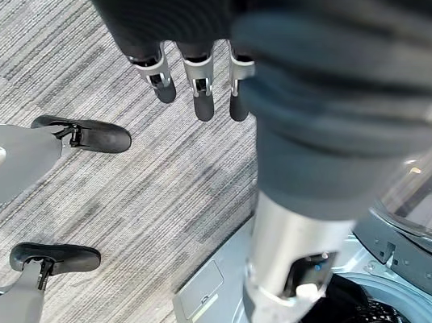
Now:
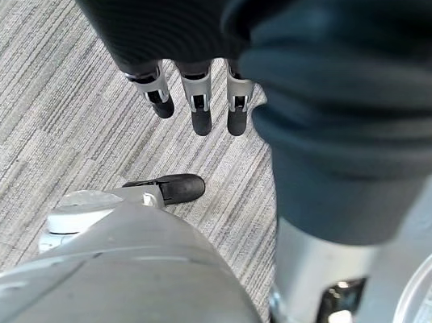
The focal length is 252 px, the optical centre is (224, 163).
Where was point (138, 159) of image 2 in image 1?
[60, 97]
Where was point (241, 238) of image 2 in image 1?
[155, 195]
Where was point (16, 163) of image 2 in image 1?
out of view
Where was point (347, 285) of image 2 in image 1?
moved
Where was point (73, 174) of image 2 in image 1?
out of view
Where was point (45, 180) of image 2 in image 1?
out of view
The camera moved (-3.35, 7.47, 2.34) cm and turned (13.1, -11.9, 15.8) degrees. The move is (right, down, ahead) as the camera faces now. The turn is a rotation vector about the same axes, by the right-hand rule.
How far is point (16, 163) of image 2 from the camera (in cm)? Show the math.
In image 1: out of view, so can't triangulate
Estimated depth ~ 48.1 cm
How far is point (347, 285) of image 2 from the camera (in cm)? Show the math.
In image 1: it moved, so can't triangulate
Estimated depth ~ 8.7 cm
